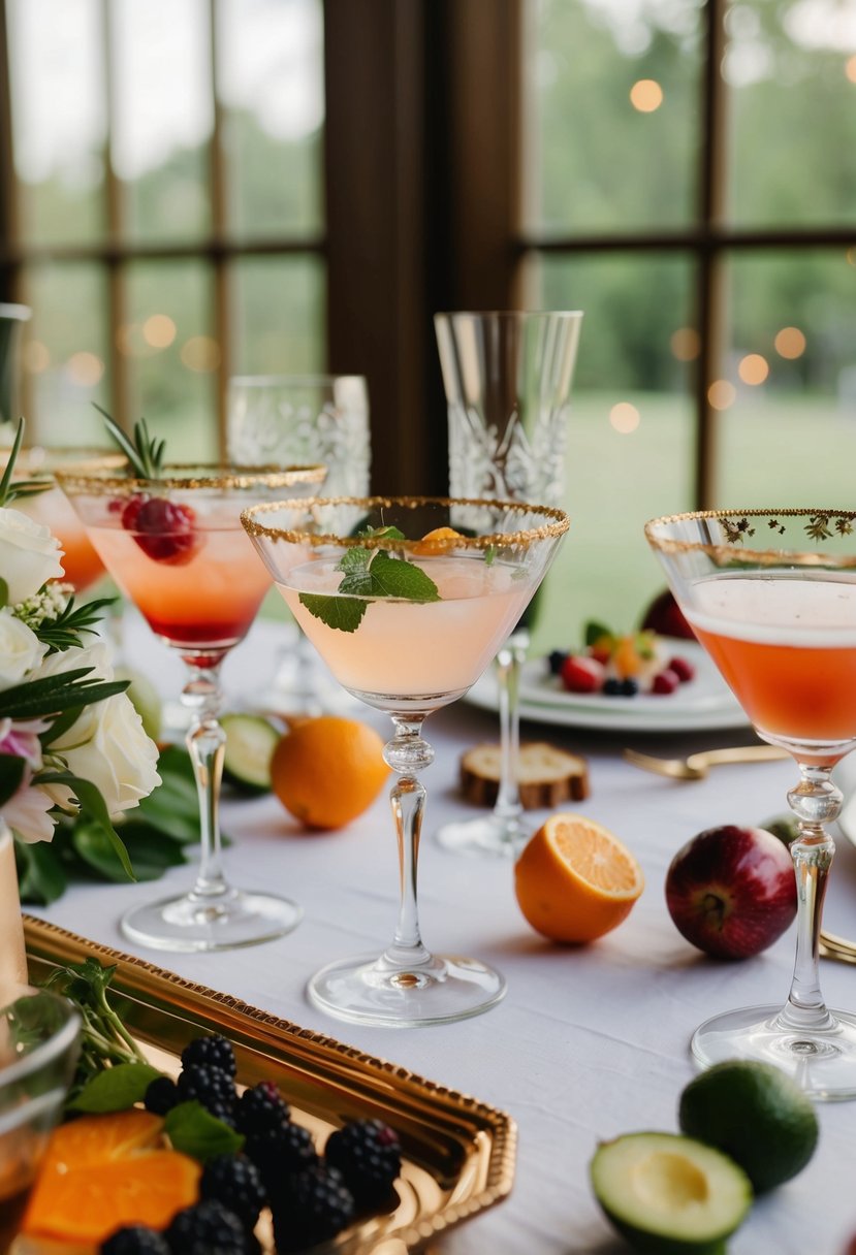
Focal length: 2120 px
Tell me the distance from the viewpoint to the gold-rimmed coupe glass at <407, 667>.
74.8 centimeters.
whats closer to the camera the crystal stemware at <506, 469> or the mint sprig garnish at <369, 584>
The mint sprig garnish.
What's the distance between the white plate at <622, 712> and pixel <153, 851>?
25.1 centimeters.
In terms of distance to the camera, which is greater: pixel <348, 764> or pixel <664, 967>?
Pixel <348, 764>.
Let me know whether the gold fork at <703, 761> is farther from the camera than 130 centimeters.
No.
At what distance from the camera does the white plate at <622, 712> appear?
101.4 centimeters.
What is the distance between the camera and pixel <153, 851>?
88.2 centimeters.
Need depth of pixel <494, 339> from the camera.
91.5 centimeters.
